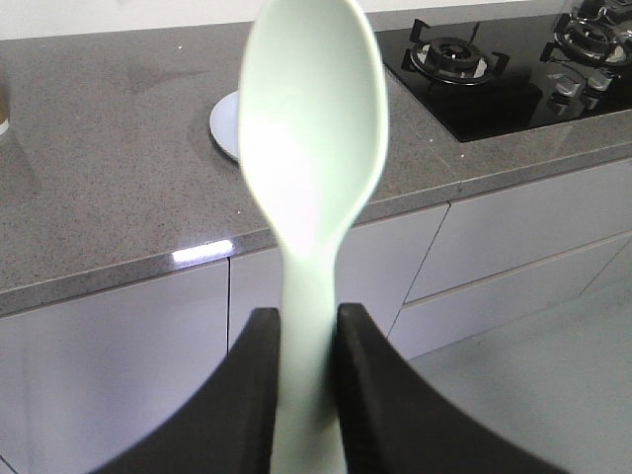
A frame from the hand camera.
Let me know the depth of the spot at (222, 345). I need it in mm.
Its depth is about 870 millimetres.
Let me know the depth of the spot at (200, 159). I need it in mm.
Its depth is about 753 millimetres.
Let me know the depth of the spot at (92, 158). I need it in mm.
Its depth is about 725 millimetres.
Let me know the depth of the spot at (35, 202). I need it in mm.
Its depth is about 655 millimetres.
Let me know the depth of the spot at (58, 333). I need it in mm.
Its depth is about 661 millimetres.
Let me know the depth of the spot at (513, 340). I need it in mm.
Its depth is about 1576 millimetres.
